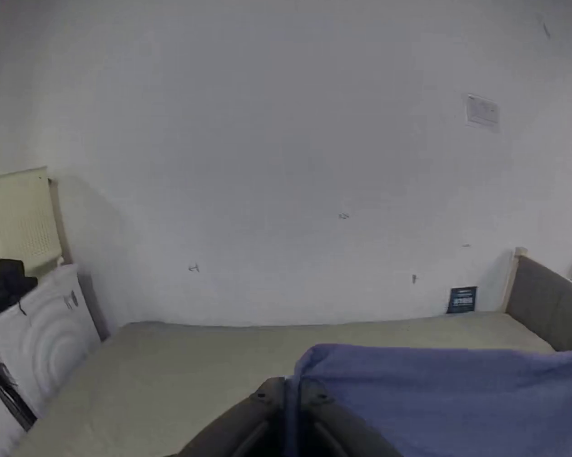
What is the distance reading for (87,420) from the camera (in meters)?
0.47

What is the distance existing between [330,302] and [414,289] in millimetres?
397

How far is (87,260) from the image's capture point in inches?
41.76

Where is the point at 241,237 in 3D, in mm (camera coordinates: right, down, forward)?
(-178, 32, 1026)

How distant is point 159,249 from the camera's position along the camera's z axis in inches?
41.08

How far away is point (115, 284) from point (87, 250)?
229mm

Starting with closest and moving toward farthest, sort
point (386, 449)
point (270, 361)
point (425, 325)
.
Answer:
1. point (386, 449)
2. point (270, 361)
3. point (425, 325)

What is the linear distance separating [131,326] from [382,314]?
1.19 m

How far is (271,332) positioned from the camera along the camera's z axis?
100.4 cm

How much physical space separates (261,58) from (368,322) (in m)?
1.18

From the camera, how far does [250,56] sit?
0.88 meters

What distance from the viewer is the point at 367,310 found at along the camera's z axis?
1078 mm

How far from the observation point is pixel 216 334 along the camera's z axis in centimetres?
98.9

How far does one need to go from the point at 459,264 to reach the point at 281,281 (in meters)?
0.83

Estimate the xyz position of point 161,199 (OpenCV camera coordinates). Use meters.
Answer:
(-0.513, -0.135, 1.001)

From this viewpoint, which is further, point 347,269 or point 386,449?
point 347,269

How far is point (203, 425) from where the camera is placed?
0.53 m

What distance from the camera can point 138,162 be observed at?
0.97 metres

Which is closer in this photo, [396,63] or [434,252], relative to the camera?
[396,63]

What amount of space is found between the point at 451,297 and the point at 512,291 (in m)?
0.35

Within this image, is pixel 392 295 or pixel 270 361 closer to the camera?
pixel 270 361

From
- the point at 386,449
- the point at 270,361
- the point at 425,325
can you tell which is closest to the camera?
the point at 386,449

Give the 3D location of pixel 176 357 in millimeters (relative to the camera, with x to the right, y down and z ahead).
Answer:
(-418, 468, 824)
